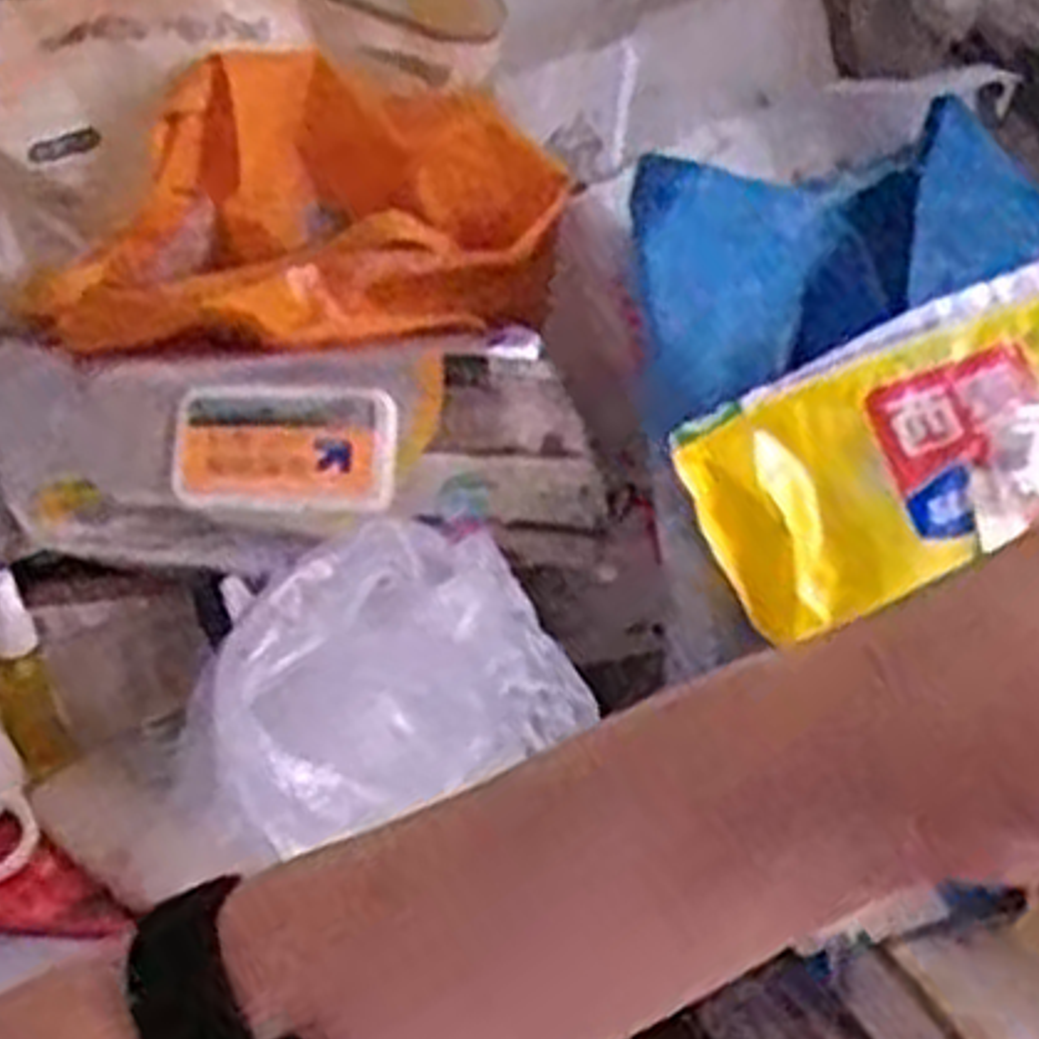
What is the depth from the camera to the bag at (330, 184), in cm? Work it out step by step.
Edges: (28, 292), (552, 276)
Actual size across the line of sight ≈ 23.2 cm
Size in pixels = √((552 − 28)² + (292 − 276)²) = 524 px
Focal length ≈ 1780 px
Depth = focal length × actual size / size in pixels = 1780 × 23.2 / 524 = 78.8 cm
